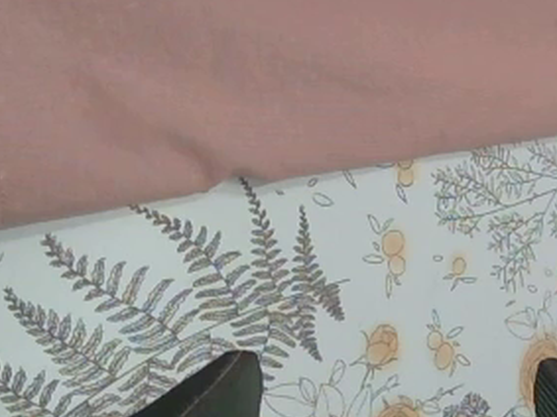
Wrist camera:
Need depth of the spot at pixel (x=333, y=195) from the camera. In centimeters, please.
30.8 cm

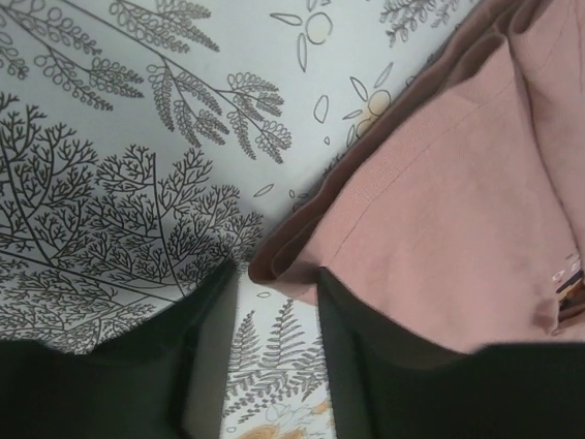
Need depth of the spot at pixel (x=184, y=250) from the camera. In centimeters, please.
13.3 cm

